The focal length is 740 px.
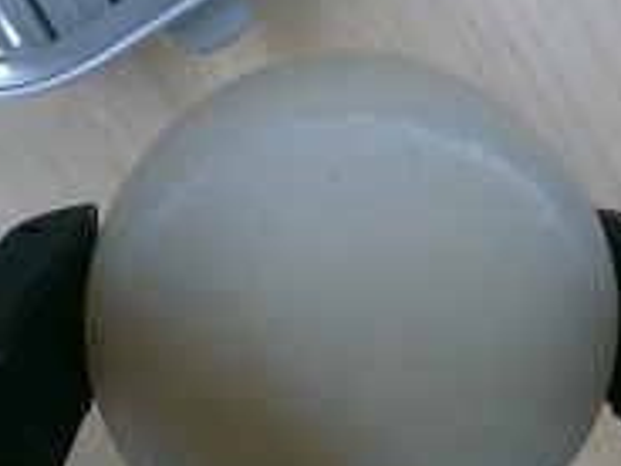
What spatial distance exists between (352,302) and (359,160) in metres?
0.014

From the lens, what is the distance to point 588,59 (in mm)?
216

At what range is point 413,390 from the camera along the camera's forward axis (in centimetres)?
7.8

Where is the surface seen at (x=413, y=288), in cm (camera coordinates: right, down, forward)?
(1.0, 0.6, 7.6)

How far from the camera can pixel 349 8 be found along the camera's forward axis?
0.205 m

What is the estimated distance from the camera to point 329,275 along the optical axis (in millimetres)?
75

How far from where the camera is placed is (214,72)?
207 millimetres

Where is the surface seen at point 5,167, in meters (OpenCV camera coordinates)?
(-0.089, -0.019, 0.209)

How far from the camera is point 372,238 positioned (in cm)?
7.4

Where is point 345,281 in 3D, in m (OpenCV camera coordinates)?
(0.004, 0.005, 0.075)

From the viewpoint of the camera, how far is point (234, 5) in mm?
189

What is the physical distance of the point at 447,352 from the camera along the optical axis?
7.7 centimetres

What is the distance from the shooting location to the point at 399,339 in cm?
7.7
